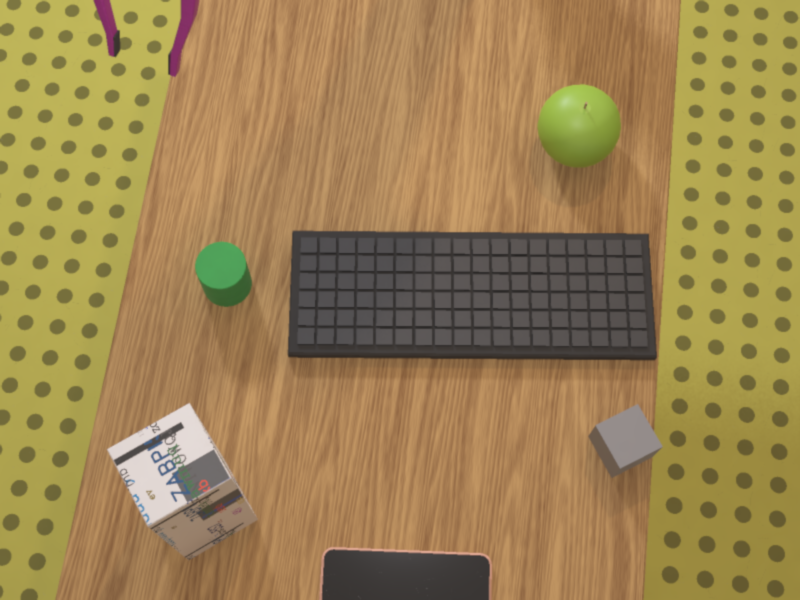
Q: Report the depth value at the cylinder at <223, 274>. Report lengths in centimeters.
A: 115.6 cm.
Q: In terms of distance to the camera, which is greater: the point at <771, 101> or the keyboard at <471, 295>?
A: It's the point at <771, 101>.
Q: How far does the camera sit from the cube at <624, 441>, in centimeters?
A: That's 111.2 cm.
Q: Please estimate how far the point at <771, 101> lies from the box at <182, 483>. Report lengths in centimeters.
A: About 173.5 cm, straight-line.
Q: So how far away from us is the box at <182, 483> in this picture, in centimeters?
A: Depth: 94.0 cm.
